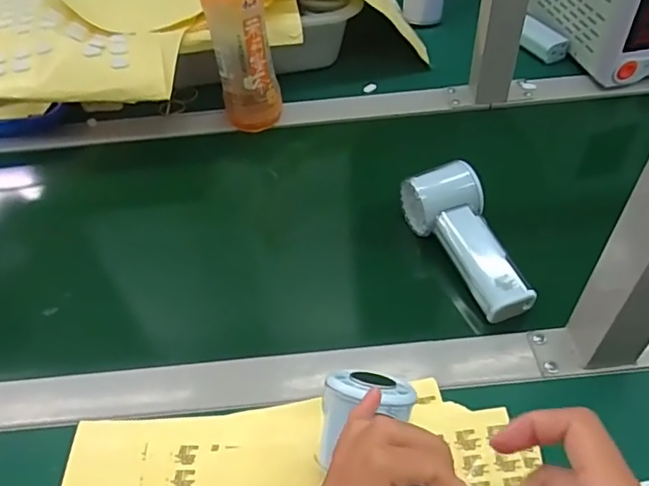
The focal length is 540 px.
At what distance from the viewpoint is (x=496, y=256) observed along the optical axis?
17.64 inches

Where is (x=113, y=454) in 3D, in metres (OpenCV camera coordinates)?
(-0.148, 0.148, 0.379)

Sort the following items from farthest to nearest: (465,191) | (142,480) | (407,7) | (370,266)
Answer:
(370,266), (407,7), (465,191), (142,480)

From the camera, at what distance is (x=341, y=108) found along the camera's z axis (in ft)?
2.133

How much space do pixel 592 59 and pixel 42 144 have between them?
66.9 cm

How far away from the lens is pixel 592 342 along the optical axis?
0.386m

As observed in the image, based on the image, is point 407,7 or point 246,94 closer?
point 246,94

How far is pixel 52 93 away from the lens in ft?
1.767

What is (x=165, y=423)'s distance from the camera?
394mm

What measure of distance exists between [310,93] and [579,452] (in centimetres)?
53.2

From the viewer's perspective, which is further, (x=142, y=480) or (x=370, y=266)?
(x=370, y=266)

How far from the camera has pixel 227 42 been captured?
1.782 ft

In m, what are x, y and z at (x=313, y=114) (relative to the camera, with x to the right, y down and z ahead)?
(-0.013, -0.152, 0.641)

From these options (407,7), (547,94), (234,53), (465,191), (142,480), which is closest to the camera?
(142,480)

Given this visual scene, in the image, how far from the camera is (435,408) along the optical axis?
39.2cm

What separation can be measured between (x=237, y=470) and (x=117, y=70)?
1.331 ft

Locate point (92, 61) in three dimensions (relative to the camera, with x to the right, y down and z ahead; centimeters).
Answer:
(-23.5, -18.5, 55.1)

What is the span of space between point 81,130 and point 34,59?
123mm

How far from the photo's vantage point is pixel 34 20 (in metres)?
0.589

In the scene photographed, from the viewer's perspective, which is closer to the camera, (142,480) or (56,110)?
(142,480)

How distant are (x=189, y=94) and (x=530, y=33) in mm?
423

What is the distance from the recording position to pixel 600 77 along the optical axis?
2.038 feet

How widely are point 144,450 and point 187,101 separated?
0.435 metres
